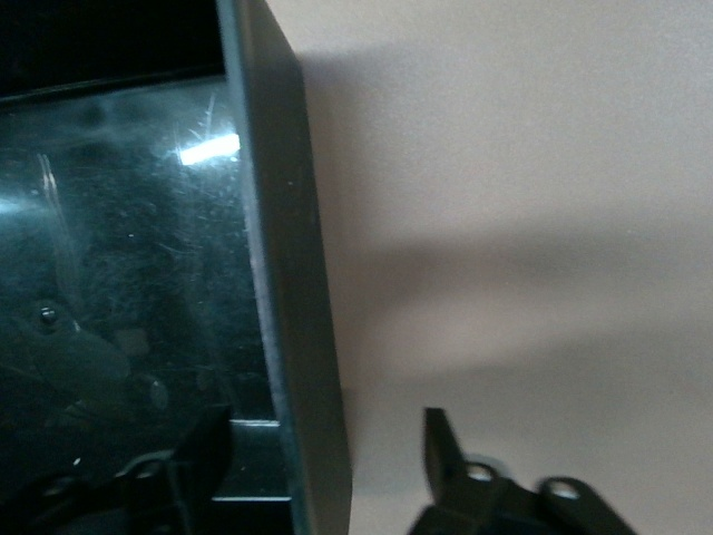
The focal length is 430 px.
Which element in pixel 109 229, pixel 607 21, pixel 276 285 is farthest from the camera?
pixel 109 229

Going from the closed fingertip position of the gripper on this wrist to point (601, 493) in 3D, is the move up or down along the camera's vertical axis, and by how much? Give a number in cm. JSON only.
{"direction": "down", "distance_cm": 4.6}

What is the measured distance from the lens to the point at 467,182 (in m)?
0.189

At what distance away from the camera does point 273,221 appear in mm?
107

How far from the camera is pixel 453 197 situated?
0.627 feet

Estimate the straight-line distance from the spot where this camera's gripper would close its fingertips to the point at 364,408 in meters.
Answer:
0.051

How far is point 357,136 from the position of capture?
0.193m

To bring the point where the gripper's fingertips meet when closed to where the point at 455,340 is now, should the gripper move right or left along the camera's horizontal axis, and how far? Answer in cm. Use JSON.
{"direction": "right", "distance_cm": 5.5}

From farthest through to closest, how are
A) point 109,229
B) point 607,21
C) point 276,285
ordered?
point 109,229
point 607,21
point 276,285

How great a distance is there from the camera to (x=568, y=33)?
0.574 feet

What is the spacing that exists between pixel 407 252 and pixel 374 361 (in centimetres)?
5.5

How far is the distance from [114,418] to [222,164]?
145 mm

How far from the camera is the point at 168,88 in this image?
0.637ft

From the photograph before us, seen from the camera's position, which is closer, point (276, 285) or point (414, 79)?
point (276, 285)

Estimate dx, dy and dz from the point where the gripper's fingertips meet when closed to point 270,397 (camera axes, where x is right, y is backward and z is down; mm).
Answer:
(-33, -47, 3)

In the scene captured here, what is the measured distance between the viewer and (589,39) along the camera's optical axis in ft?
0.572

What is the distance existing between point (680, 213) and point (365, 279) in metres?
0.137

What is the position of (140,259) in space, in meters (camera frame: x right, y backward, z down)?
(-0.106, -0.208, -0.005)

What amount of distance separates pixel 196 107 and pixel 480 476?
0.185m

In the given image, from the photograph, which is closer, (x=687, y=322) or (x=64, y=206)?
(x=687, y=322)

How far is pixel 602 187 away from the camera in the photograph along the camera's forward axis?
0.597 ft

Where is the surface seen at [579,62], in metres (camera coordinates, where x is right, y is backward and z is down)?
(0.091, -0.176, -0.085)

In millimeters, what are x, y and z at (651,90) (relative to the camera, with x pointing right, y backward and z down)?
(119, -174, -73)

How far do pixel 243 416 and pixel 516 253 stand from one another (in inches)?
6.00

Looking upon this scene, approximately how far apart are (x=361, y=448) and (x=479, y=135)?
0.159m

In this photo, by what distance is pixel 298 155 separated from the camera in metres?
0.156
